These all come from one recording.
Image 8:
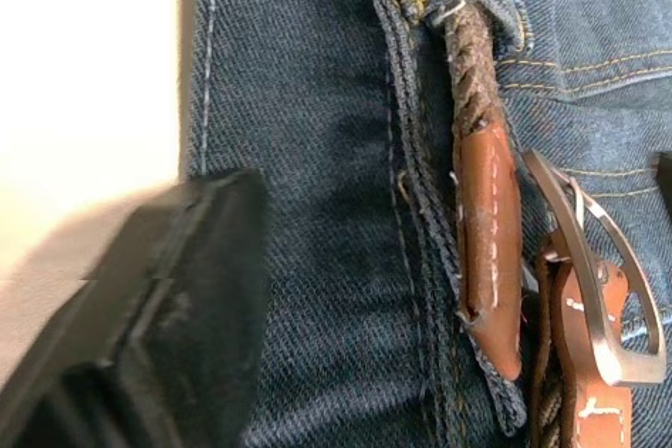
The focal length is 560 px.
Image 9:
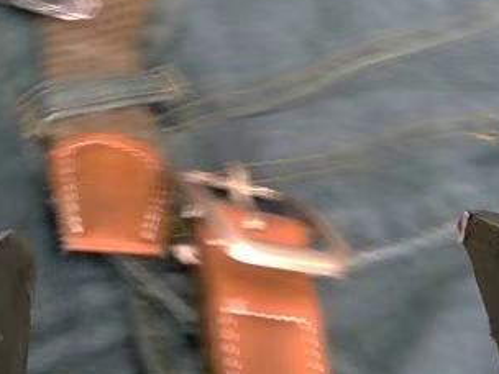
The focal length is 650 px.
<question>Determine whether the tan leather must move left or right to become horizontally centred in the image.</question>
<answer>right</answer>
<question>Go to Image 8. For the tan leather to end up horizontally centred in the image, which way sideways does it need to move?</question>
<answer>left</answer>
